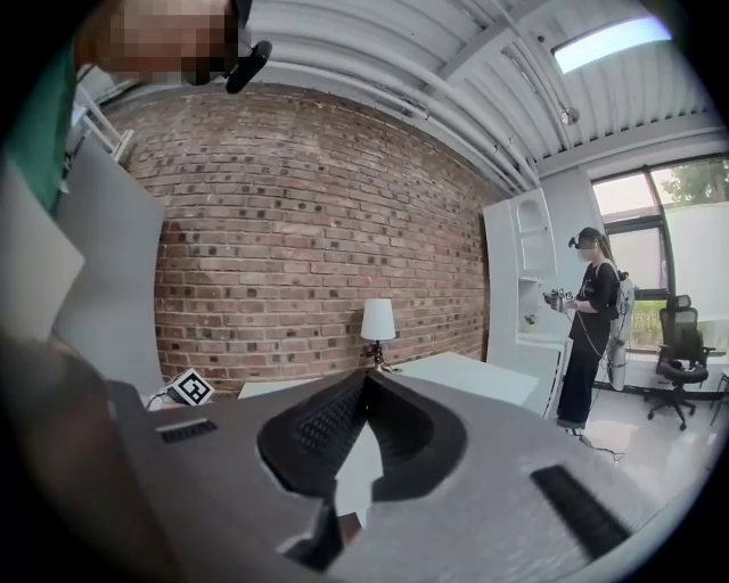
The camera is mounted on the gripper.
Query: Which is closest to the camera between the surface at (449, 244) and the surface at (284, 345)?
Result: The surface at (284, 345).
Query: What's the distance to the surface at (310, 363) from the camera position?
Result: 73.9 centimetres.
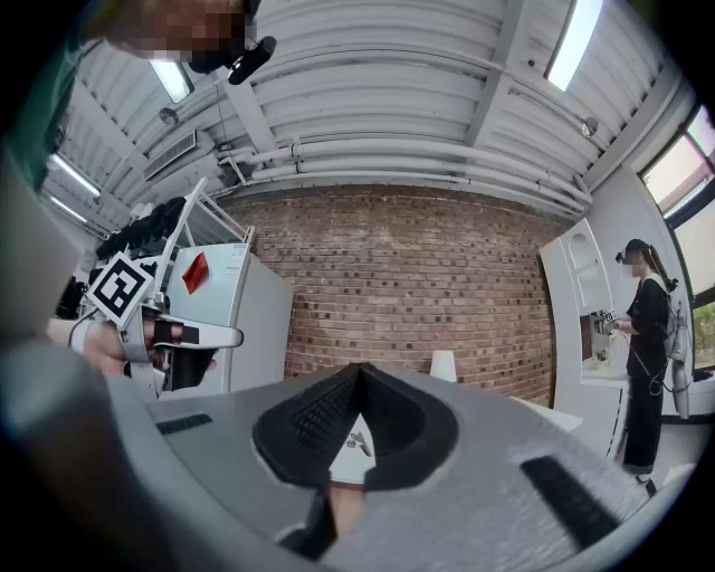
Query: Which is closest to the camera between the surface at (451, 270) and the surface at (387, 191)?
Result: The surface at (451, 270).
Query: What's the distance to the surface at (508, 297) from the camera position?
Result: 105.6 centimetres.
